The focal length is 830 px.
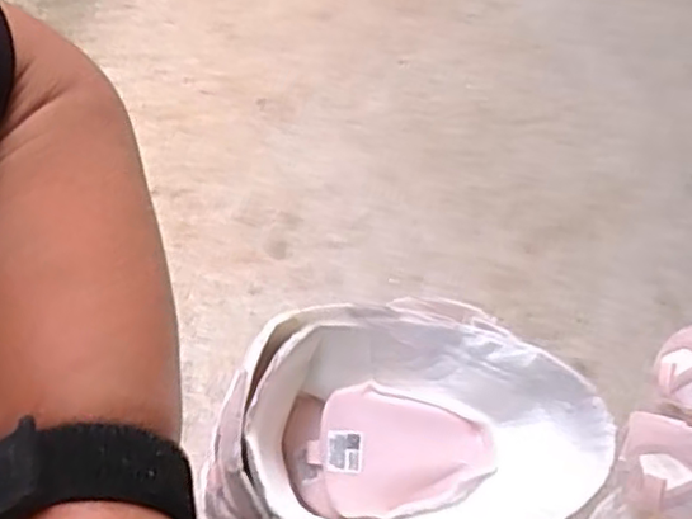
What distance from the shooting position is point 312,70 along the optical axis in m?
1.218

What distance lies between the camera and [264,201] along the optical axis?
3.412 ft

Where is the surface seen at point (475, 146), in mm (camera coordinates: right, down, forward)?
(165, -147, 1093)

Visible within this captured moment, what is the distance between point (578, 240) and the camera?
3.284 ft

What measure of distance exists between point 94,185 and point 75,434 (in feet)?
0.255

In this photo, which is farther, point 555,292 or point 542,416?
point 555,292

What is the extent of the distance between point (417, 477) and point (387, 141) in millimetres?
650

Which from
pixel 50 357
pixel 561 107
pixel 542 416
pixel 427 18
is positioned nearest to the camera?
pixel 50 357

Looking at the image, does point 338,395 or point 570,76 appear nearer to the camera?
point 338,395

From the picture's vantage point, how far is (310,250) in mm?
989

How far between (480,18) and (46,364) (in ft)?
3.848

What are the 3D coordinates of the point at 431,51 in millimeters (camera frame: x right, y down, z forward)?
(122, -306, 1229)

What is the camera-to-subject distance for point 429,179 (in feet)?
3.485

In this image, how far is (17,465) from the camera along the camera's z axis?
7.43 inches

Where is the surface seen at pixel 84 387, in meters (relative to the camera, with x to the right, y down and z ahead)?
(-0.068, 0.033, 0.209)

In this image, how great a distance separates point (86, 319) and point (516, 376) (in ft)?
1.098

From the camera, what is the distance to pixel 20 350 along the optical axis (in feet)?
0.695

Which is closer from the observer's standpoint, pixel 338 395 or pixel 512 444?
pixel 512 444

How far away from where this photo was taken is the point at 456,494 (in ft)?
1.670

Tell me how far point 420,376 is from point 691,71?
2.837 feet

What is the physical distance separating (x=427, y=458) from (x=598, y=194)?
614 mm

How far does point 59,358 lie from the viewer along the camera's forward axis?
8.29 inches

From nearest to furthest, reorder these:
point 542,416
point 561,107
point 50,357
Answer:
point 50,357, point 542,416, point 561,107
